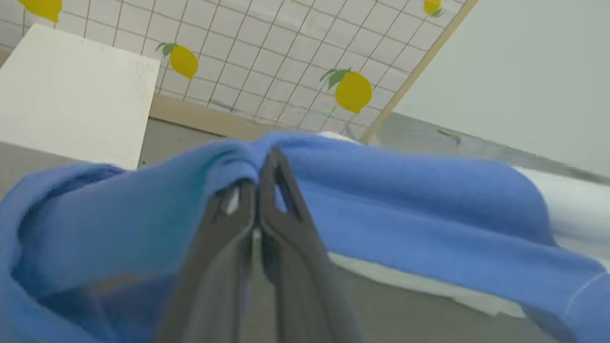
The spot at 502,39 is at a depth of 36.6 in.
The spot at 22,23 appears at a camera distance of 23.1 in.
Of the spot at 51,63 and the spot at 173,87, the more remote from the camera is the spot at 173,87.
The spot at 357,285 has a depth from the camera of 11.2 in.
The range from the camera to the spot at 470,106 is 42.5 in.
Relative to the camera, the spot at 578,88 sits at a depth of 43.0 in.
